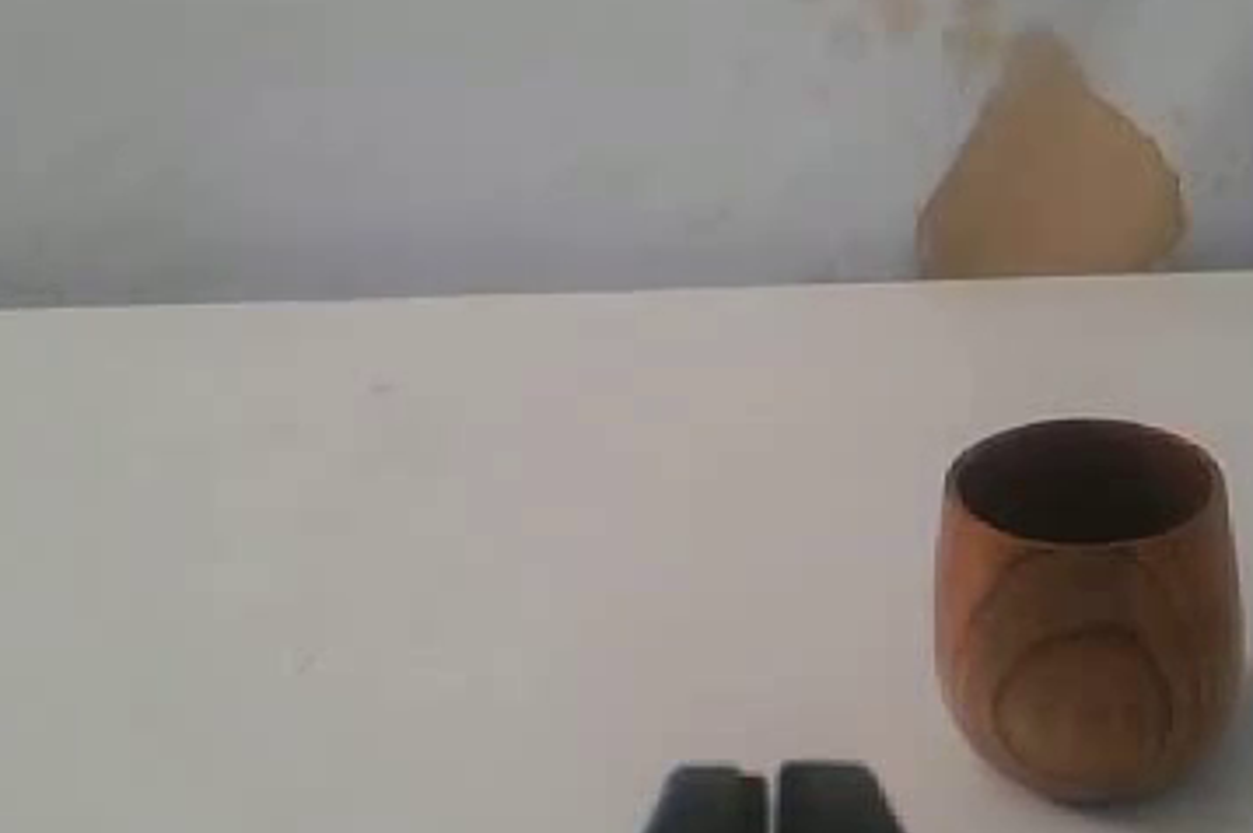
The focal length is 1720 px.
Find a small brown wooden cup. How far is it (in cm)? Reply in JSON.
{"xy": [1090, 593], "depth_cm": 38.7}
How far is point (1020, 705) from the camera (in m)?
0.405
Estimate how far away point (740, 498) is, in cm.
58.7
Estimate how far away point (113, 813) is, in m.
0.455
